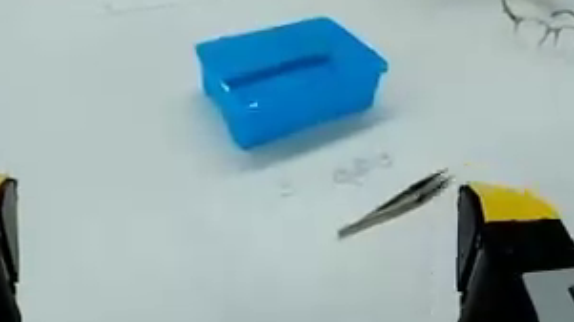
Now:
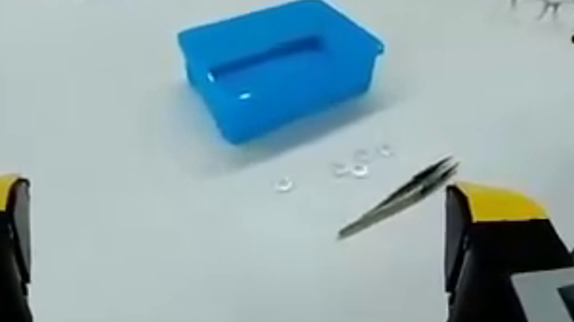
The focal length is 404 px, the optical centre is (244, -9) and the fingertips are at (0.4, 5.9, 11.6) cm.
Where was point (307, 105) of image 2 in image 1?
[314, 116]
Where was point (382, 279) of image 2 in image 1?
[375, 276]
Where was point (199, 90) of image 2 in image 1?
[213, 99]
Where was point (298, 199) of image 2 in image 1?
[301, 202]
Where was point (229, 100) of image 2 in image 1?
[242, 108]
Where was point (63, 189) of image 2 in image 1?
[71, 185]
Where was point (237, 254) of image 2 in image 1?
[240, 248]
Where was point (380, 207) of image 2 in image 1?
[378, 211]
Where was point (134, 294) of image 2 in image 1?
[138, 281]
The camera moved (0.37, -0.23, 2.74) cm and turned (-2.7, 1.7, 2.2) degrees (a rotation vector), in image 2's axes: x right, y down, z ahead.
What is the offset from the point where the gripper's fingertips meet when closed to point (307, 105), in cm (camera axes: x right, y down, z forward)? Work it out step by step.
Same point in image 1: (314, 116)
Lens distortion: too large to triangulate
Depth by eye ≈ 34.9 cm
Right of the camera ≈ 5.7 cm
Down from the camera ≈ 10.3 cm
From the fingertips = (right, down, depth) − fingertips = (5.7, 10.3, 34.9) − (0.4, 5.9, 11.6) = (5.3, 4.4, 23.3) cm
Between the fingers? no
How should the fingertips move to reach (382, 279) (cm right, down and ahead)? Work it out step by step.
Same point in image 1: (375, 276)
Lens distortion: significant, but it mostly cancels in the depth
Corrected for the turn = (375, 276) rotated by (2.7, -1.7, -2.2) degrees = (368, 241)
Parallax in y = 241 − 279 = -38 px
Pixels from centre = 241 − (-9) = 250 px
Depth = (focal length × move down − pixels from centre × move ahead) / parallax = (404 × (-0.23) − 250 × 2.74) / (-38) = (-92.92 − 685) / (-38) = -777.92 / (-38) = 20.5 cm
Right of the camera ≈ 9.1 cm
Down from the camera ≈ 19.0 cm
From the fingertips = (right, down, depth) − fingertips = (9.1, 19.0, 20.5) − (0.4, 5.9, 11.6) = (8.7, 13.1, 8.9) cm
Between the fingers? no
